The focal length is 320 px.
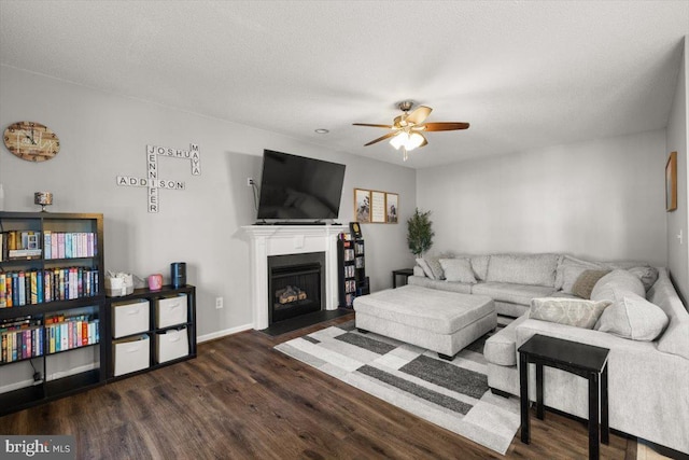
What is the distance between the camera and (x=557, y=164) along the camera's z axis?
4.98 metres

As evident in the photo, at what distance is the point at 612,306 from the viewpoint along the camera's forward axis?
209cm

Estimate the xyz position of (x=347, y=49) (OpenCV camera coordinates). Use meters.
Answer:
(0.02, -1.28, 2.27)

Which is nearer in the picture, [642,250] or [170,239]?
[170,239]

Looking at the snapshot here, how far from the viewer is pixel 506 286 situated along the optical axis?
4703mm

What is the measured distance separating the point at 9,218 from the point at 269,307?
2.57m

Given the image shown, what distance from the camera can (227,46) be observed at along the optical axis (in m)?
2.23

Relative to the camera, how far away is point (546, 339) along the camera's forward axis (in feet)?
6.72

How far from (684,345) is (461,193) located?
15.0 ft

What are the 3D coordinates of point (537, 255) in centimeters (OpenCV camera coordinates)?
(300, 40, 495)

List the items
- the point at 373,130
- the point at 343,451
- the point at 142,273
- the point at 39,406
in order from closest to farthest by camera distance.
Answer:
the point at 343,451 → the point at 39,406 → the point at 142,273 → the point at 373,130

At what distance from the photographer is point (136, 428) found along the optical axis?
2.09 meters

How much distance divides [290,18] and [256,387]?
2676 millimetres

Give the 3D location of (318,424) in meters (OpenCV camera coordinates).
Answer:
(-0.17, 1.28, 2.10)

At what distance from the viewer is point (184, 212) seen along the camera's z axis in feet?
11.4

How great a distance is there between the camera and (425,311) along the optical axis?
126 inches

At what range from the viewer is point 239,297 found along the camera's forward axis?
3939 millimetres

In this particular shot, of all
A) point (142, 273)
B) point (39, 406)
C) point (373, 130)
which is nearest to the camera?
point (39, 406)

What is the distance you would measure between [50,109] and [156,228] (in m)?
1.29

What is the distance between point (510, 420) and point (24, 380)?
3706 millimetres

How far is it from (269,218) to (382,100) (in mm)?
1955

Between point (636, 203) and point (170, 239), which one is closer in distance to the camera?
point (170, 239)

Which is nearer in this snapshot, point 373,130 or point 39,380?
point 39,380
